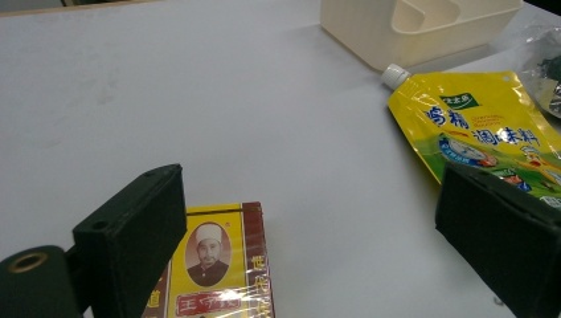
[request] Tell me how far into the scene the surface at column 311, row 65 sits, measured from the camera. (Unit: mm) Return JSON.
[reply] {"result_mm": 307}
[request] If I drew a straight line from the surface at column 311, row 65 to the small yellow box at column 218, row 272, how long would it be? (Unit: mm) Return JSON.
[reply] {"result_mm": 237}
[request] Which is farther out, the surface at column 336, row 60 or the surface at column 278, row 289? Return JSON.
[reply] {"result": "surface at column 336, row 60"}
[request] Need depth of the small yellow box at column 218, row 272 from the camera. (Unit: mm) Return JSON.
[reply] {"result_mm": 139}
